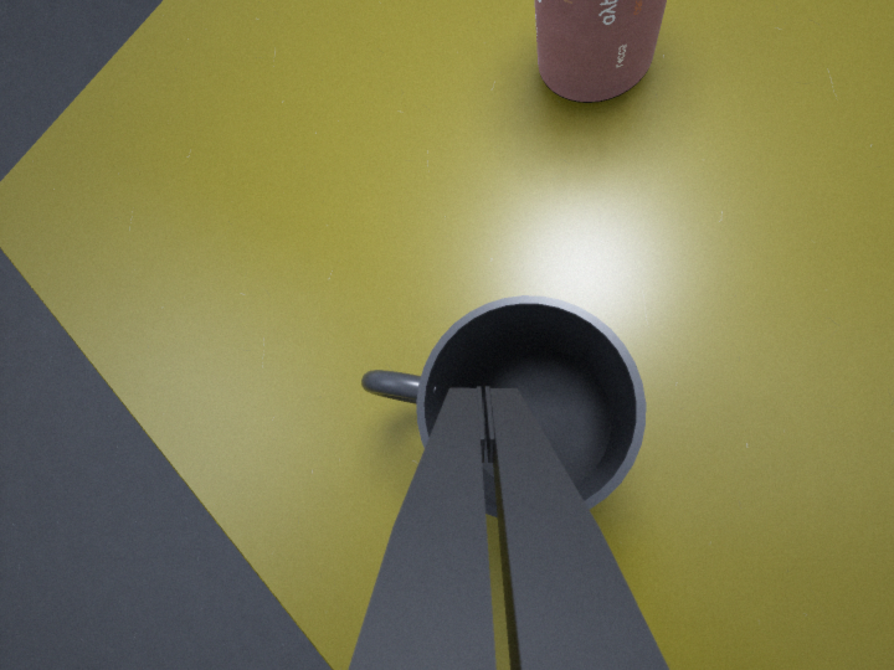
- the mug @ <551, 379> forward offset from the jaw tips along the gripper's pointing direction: 3.5 in
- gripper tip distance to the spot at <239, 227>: 9.9 in
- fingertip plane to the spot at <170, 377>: 5.2 in
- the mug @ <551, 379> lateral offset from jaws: right by 1.7 in
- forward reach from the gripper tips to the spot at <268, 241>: 7.3 in
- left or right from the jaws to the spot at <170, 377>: left
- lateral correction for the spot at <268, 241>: left by 5.1 in
